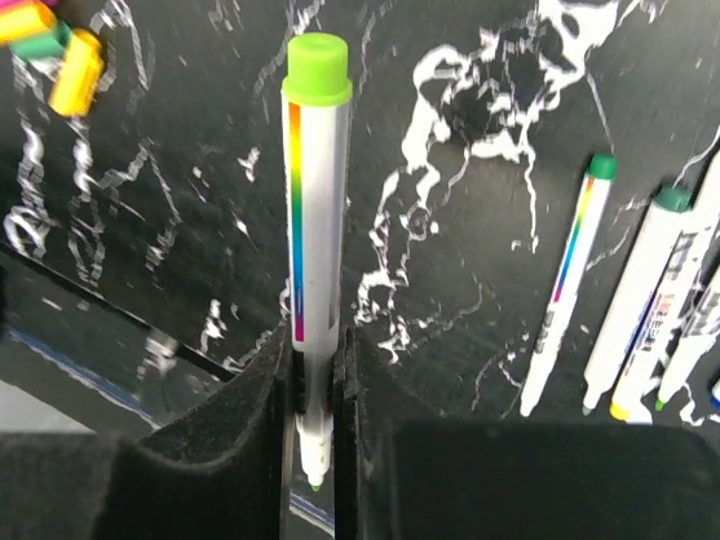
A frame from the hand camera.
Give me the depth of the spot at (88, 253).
The spot at (88, 253) sits about 33 cm away.

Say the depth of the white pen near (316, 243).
That's 10 cm.

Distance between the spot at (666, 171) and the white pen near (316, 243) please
Straight line: 16 cm.

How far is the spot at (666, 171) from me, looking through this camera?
About 21 cm.

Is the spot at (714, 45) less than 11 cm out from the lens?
nope

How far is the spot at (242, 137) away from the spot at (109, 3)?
I'd say 8 cm.

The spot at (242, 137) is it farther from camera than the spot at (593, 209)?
yep

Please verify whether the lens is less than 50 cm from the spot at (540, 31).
yep

